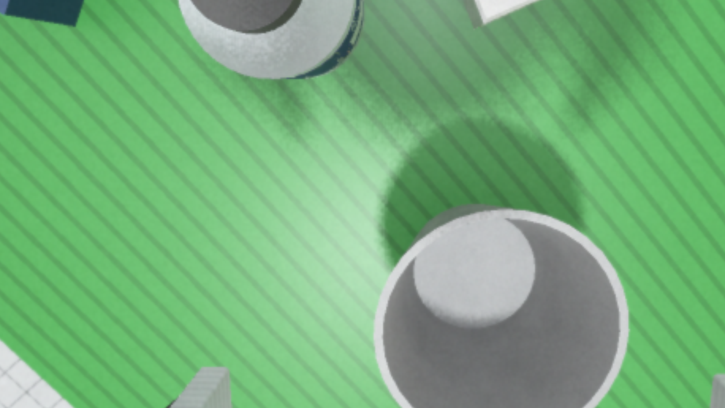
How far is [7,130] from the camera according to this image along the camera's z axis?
288 millimetres

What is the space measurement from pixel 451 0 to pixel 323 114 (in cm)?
7.3

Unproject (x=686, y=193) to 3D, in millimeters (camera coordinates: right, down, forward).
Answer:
(146, -5, 279)

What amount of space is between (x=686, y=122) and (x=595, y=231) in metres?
0.062

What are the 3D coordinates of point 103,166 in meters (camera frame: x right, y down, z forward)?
(-0.114, -0.016, 0.289)

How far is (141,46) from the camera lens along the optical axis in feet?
0.914

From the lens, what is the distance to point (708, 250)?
284mm

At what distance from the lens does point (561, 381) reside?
0.772 feet

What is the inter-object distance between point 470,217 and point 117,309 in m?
0.182

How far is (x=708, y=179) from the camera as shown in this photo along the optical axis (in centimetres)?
27.8

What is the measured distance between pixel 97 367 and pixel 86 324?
2.2 centimetres

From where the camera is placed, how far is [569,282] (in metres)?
0.249

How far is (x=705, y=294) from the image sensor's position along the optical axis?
0.944ft

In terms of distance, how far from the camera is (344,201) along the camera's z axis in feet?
0.943
